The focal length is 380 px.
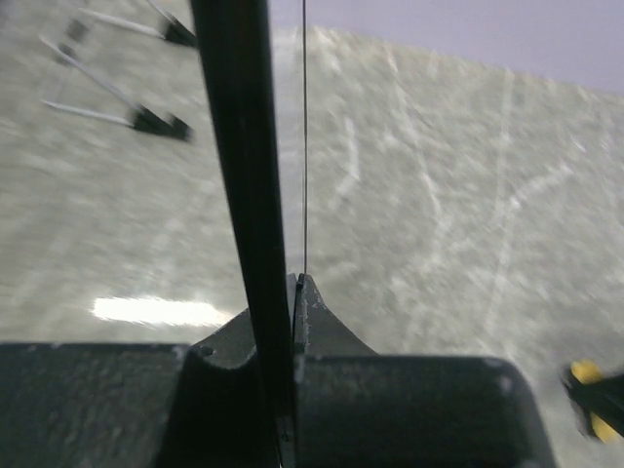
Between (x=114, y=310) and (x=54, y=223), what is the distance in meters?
0.120

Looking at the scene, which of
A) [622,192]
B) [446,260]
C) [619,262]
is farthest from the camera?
[622,192]

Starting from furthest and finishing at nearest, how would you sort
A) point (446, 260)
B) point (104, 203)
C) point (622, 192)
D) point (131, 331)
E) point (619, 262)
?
1. point (622, 192)
2. point (619, 262)
3. point (446, 260)
4. point (104, 203)
5. point (131, 331)

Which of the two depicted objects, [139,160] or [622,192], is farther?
[622,192]

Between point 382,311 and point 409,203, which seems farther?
point 409,203

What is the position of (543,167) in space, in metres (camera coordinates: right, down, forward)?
(0.389, -0.116, 0.631)

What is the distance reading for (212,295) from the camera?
0.435 metres

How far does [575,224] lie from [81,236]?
0.707 m

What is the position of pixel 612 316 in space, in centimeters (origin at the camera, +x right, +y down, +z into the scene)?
(45.4, 12.0, 56.6)

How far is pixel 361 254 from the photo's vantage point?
1.631ft

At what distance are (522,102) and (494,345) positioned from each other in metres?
0.437

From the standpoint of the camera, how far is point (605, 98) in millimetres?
733

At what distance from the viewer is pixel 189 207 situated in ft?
1.515

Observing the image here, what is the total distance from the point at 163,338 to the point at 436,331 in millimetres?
330

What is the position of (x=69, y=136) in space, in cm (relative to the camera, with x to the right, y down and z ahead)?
(-28.9, -12.0, 45.3)

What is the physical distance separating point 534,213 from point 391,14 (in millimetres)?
384

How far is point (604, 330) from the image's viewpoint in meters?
0.555

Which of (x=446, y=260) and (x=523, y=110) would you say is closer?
(x=446, y=260)

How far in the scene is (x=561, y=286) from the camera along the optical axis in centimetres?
56.0

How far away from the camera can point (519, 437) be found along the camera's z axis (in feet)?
0.119

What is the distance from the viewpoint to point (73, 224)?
423 mm

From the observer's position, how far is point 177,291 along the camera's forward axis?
1.403 ft

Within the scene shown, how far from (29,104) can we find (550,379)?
749 mm
